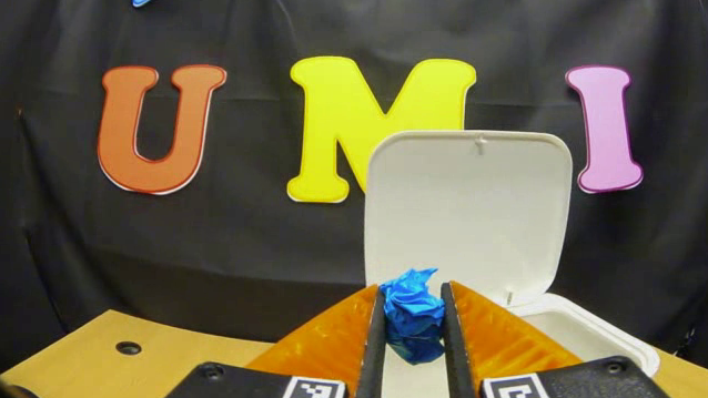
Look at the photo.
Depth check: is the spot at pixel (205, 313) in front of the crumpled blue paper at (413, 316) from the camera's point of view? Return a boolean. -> False
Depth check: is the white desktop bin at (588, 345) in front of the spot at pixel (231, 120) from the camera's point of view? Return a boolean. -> True
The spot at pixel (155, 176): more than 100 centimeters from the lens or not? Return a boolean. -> False
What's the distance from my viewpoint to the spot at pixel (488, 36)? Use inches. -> 22.6 inches
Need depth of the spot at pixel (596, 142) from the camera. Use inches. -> 21.5 inches
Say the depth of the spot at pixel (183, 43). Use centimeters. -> 58.0 centimeters
